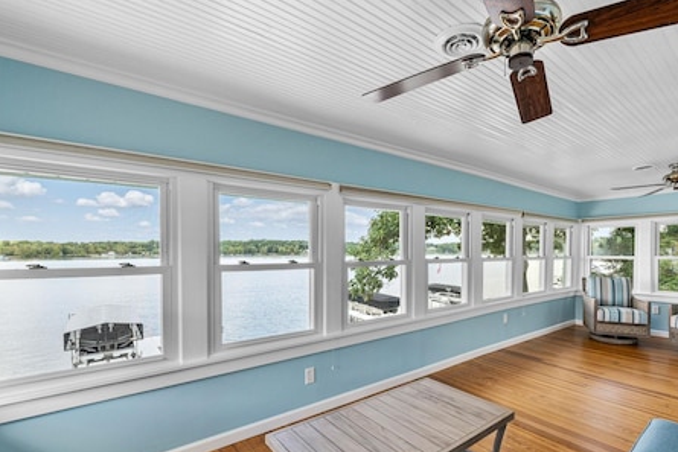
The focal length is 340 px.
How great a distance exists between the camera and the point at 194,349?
239 cm

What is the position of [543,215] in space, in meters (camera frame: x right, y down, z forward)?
(3.27, -0.16, 5.03)

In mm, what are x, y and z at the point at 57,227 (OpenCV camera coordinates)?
(-1517, 30, 2170)

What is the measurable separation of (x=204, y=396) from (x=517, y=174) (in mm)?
4267

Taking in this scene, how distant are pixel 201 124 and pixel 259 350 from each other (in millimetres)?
1631

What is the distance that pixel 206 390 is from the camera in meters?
2.42

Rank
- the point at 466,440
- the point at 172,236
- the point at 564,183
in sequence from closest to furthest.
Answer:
the point at 466,440, the point at 172,236, the point at 564,183

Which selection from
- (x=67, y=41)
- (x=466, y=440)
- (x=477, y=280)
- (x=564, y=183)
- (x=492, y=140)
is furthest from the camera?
(x=564, y=183)

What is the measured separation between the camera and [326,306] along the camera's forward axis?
2.92m

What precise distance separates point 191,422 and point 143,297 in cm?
88

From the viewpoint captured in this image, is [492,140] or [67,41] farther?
[492,140]

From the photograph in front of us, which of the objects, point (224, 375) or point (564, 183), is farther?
point (564, 183)

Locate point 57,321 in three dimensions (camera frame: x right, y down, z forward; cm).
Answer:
(-153, 56, 214)

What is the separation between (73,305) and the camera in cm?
219

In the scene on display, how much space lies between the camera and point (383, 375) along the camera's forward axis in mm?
3194

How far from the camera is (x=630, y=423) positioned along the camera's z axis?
2279mm

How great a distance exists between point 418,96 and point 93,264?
7.31 feet

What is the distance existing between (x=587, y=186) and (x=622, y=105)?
3299mm

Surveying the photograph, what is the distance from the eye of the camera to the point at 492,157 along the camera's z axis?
3.66 meters

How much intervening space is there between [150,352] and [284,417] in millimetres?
1077

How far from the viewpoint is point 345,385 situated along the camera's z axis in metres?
2.97

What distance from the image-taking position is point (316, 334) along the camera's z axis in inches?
114

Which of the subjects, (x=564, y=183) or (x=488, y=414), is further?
(x=564, y=183)
